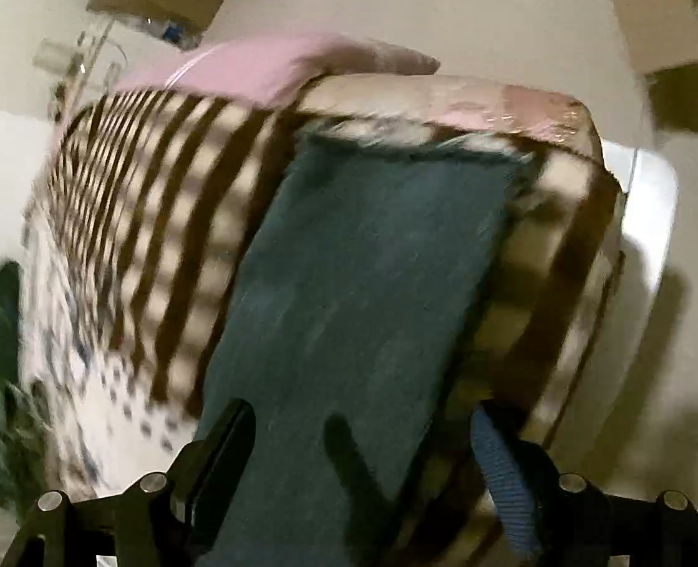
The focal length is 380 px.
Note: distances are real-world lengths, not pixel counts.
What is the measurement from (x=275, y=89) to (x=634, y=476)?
52.5 centimetres

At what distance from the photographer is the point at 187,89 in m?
0.213

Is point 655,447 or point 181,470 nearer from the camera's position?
point 181,470

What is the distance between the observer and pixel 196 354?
186mm

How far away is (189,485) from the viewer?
0.070 m

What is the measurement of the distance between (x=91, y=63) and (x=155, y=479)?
5.469 feet

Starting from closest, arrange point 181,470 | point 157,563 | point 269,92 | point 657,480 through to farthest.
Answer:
point 157,563 < point 181,470 < point 269,92 < point 657,480

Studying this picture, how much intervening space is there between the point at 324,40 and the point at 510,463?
0.701ft

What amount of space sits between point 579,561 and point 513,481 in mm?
28

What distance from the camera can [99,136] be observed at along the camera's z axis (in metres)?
0.293

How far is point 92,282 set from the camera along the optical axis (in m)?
0.261

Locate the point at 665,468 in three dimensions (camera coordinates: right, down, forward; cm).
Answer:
(37.8, 21.6, 30.3)

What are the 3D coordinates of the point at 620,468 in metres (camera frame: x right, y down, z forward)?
(0.327, 0.218, 0.338)

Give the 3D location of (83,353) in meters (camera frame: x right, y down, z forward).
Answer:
(-0.236, 0.058, 0.279)

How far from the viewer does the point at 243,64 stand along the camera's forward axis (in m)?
0.196

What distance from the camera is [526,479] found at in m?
0.068

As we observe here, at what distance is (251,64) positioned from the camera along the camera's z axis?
193 millimetres

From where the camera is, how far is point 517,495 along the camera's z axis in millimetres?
68

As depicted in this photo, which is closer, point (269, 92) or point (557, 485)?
point (557, 485)

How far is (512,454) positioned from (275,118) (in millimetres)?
167

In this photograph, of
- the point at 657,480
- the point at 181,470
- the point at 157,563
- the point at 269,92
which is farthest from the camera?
the point at 657,480

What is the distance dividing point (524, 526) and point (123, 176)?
0.292m

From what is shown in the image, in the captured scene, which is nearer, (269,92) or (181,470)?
(181,470)
